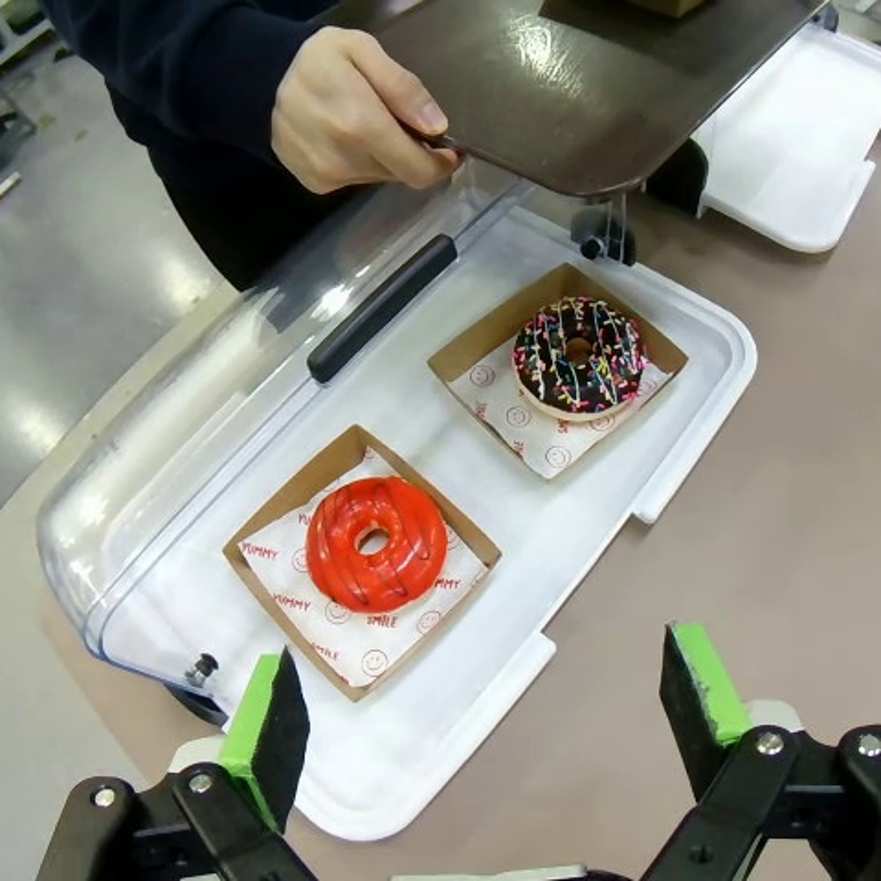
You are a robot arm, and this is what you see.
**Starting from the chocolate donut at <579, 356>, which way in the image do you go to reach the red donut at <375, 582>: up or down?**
Down.

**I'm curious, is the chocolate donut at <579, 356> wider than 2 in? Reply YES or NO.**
YES.

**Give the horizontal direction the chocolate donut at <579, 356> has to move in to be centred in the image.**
Left.

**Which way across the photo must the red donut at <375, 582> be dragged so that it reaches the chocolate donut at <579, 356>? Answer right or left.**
Right.

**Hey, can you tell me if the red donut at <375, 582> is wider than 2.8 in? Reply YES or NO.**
YES.

